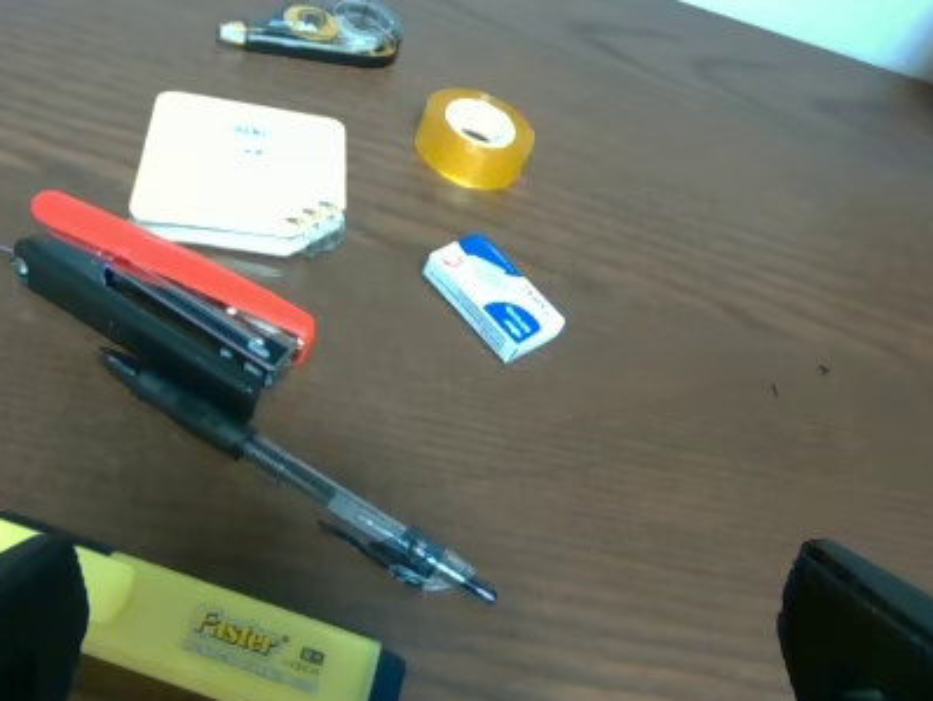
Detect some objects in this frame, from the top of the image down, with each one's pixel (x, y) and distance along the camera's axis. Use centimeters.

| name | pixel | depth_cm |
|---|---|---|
| yellow tape roll | [470, 137] | 35.4 |
| white square notepad | [214, 172] | 29.7 |
| white eraser | [474, 275] | 30.2 |
| red and black stapler | [207, 329] | 24.2 |
| black pen | [411, 556] | 22.7 |

